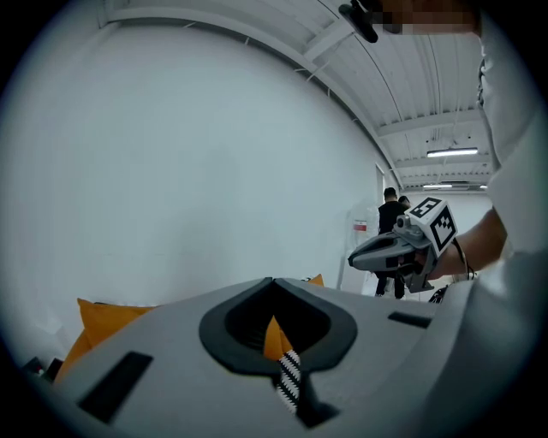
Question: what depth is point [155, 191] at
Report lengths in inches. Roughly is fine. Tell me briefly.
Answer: The distance from the camera to point [155, 191] is 20 in.

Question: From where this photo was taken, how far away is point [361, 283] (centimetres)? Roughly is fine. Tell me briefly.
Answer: The depth of point [361, 283] is 110 cm.

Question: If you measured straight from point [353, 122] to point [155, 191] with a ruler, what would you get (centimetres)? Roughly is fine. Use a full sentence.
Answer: The segment joining point [353, 122] and point [155, 191] has a length of 276 cm.

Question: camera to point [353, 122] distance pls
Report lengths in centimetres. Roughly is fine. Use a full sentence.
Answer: From the viewpoint of this photo, point [353, 122] is 171 cm away.

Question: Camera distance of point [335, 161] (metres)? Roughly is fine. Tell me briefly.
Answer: The distance from the camera to point [335, 161] is 1.32 m.

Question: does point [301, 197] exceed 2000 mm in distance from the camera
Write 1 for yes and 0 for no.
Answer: 0

